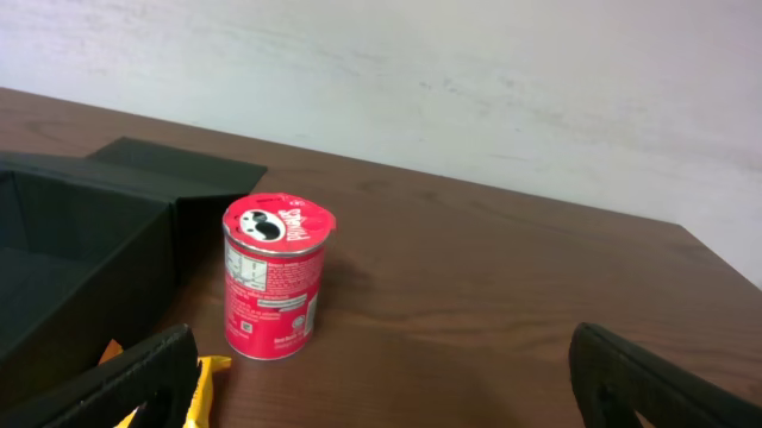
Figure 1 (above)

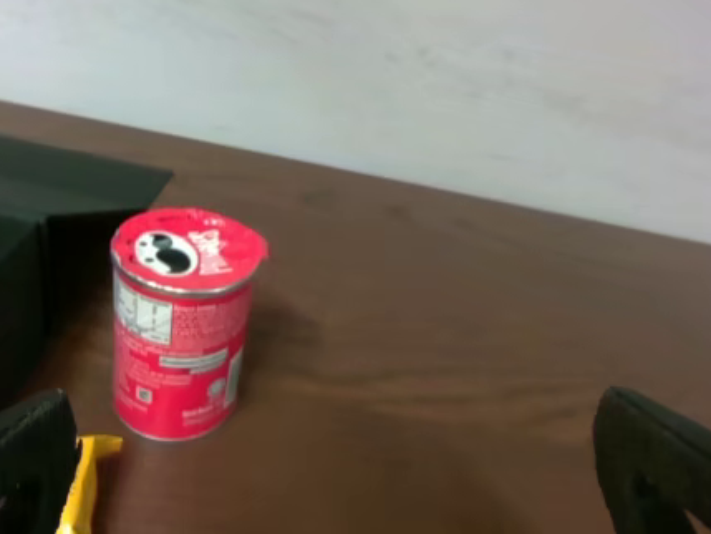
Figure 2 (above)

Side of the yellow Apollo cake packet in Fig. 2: left.
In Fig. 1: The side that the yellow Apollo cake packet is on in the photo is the left.
